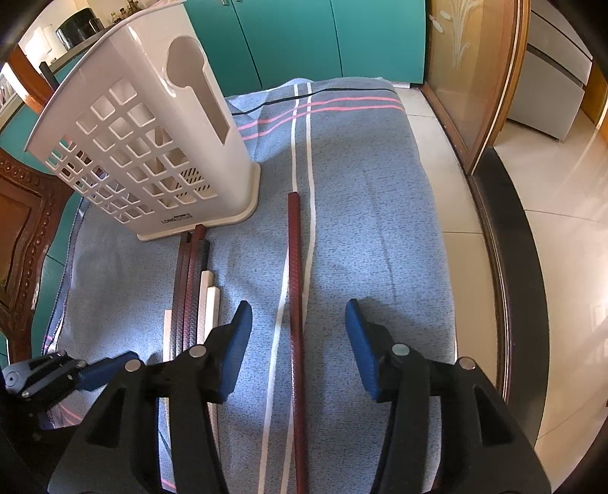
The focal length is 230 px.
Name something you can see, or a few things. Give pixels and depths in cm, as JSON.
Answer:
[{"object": "single dark red chopstick", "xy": [295, 304], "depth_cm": 13.1}, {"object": "blue cloth", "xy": [380, 247], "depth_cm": 12.9}, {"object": "white utensil holder", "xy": [152, 152], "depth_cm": 10.5}]

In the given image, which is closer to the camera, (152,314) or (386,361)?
(386,361)

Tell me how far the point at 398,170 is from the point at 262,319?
0.433 feet

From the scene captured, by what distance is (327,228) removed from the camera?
14.6 centimetres

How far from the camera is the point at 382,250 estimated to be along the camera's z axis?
0.421 feet

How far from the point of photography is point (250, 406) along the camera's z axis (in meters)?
0.110

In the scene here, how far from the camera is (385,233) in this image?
132mm

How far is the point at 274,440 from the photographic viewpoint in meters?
0.098

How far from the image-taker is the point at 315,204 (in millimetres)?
156

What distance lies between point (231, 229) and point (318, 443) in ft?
0.505

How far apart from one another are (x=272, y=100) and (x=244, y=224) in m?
0.141

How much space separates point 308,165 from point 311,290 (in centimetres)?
9.3

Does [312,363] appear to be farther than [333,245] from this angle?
No

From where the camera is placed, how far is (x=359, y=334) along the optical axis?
0.301 feet

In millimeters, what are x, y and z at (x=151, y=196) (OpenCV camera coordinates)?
(-107, -36, 140)

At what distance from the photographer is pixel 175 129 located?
0.096m

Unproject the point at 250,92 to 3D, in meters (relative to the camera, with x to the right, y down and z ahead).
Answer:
(-0.275, -0.839, 1.056)

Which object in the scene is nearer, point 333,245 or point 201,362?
point 201,362
